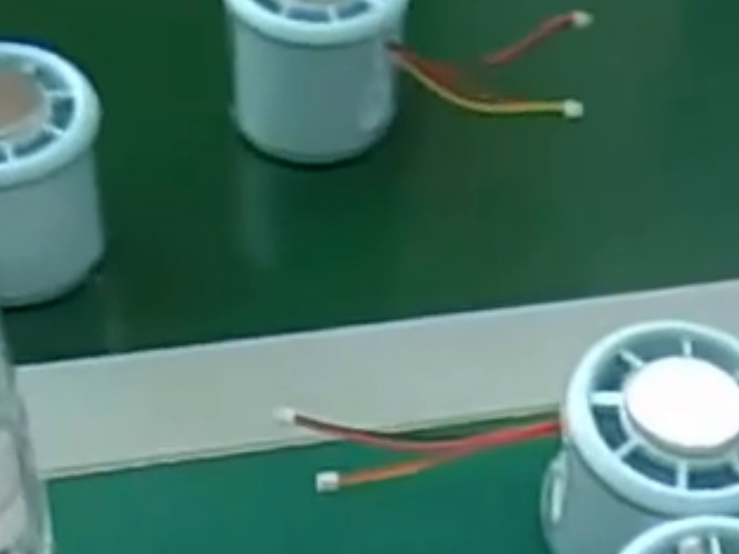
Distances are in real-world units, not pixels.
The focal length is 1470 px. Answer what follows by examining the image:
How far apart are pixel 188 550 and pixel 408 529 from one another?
6.2 centimetres

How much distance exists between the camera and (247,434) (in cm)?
37.6

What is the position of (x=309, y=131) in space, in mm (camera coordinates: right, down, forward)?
(-20, -47, 487)

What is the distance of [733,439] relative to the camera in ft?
1.178

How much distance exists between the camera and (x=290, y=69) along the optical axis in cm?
47.2

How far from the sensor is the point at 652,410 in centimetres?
36.2

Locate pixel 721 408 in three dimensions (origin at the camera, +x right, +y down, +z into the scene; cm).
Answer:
(8.7, 3.3, 36.4)

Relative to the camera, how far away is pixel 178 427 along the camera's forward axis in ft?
1.206

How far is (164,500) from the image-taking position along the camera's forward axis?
36.9cm

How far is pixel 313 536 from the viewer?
0.388 metres

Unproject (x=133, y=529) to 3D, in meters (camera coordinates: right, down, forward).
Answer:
(-0.059, 0.064, 0.367)

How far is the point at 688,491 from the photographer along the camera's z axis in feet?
1.147

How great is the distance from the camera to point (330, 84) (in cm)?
47.3
